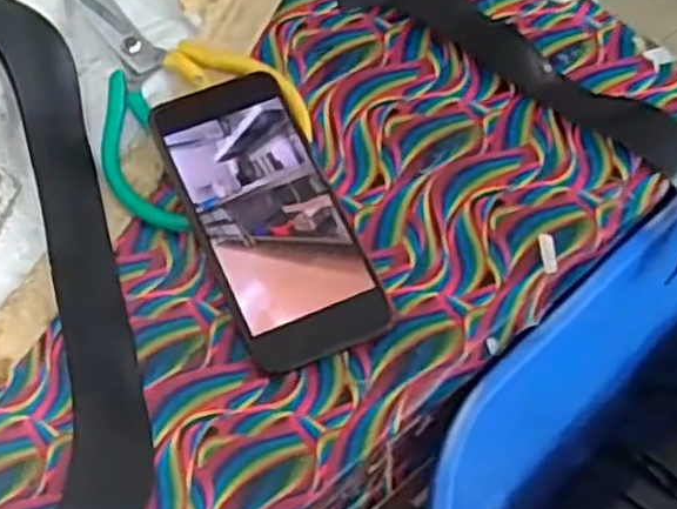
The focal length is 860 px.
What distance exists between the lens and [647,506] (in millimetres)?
554

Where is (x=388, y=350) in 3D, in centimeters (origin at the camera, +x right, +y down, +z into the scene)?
(2.4, 4.9, 44.2)

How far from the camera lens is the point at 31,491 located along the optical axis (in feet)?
1.29

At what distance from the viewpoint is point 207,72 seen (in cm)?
49.6

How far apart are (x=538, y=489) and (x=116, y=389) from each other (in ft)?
1.06

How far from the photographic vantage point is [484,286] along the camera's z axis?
18.19 inches

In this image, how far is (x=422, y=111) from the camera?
51.6 cm

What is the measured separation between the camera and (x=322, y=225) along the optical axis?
0.46 m

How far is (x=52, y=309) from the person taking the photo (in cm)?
43.4

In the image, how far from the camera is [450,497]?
0.46 meters

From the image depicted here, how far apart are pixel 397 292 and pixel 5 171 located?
225mm

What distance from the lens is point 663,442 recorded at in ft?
1.91

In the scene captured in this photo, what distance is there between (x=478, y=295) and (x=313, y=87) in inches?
6.31

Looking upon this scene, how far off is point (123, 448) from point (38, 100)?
0.20m

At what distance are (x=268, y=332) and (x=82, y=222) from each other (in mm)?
119

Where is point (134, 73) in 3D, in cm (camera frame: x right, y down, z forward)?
(-12.1, -10.6, 49.9)

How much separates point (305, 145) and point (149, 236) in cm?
9.9

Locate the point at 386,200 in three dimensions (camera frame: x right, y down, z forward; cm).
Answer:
(2.5, -3.0, 48.6)
